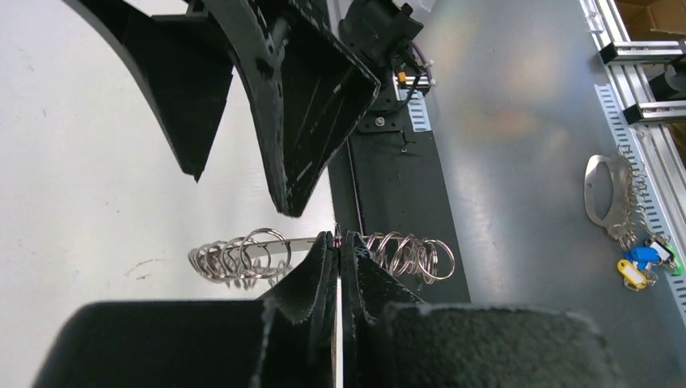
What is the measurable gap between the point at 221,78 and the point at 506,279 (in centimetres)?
44.2

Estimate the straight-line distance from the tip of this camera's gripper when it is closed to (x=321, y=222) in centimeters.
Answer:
31.0

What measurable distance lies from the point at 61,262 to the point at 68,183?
0.09m

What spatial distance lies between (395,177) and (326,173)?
0.324ft

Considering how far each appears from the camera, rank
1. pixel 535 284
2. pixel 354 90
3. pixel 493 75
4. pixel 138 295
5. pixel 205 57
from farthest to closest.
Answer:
pixel 493 75
pixel 535 284
pixel 138 295
pixel 205 57
pixel 354 90

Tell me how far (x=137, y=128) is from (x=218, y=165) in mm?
114

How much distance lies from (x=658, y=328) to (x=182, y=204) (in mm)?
688

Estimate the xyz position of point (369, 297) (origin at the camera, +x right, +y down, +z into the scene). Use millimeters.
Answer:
(5, 22, 78)

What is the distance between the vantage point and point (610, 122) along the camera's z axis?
0.60 meters

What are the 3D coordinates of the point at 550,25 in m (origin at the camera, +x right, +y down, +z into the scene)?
(0.376, -0.320, 0.644)

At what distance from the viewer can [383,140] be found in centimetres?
50.9

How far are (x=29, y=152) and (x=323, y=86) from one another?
44.5 cm

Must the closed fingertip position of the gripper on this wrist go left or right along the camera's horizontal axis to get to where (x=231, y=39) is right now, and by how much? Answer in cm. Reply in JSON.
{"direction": "left", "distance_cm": 4.1}

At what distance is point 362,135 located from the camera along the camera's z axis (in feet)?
1.66

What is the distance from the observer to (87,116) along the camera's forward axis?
0.44 meters

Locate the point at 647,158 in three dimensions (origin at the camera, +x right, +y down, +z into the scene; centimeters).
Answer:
(51.7, -6.8, 59.7)

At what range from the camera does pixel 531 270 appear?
0.50 m

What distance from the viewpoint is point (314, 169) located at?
0.592 feet

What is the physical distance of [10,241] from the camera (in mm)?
385

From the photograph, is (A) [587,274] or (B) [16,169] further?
(A) [587,274]

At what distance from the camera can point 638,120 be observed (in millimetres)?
604

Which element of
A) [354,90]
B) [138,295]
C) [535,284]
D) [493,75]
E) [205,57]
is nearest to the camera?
[354,90]

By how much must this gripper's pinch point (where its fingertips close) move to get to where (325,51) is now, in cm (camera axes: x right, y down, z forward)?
(-0.8, -8.4, 0.7)

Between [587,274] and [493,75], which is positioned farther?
[493,75]

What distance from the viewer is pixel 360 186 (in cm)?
48.4

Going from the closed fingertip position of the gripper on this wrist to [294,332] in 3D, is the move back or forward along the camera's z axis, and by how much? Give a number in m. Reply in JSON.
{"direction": "back", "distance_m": 0.106}
